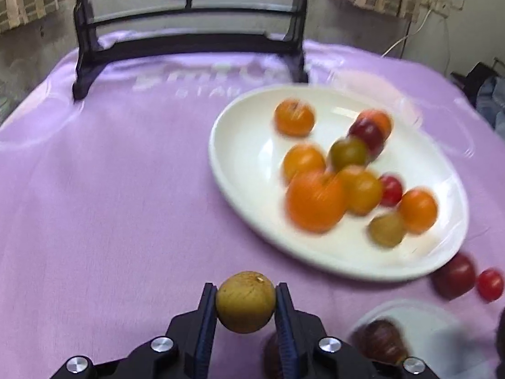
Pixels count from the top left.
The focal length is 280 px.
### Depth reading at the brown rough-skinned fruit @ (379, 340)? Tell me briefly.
About 140mm from the camera.

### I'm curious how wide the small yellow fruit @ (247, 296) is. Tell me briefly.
roughly 24mm

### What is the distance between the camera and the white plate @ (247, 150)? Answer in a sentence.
That's 258mm.

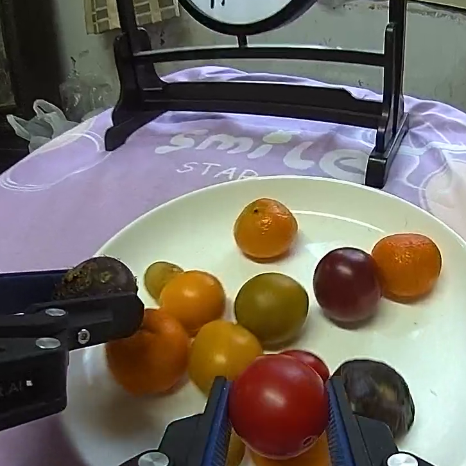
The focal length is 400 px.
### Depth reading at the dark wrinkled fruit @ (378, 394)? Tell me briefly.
About 162mm from the camera.

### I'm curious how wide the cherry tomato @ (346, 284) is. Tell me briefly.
roughly 35mm

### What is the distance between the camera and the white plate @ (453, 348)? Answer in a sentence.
That's 207mm.

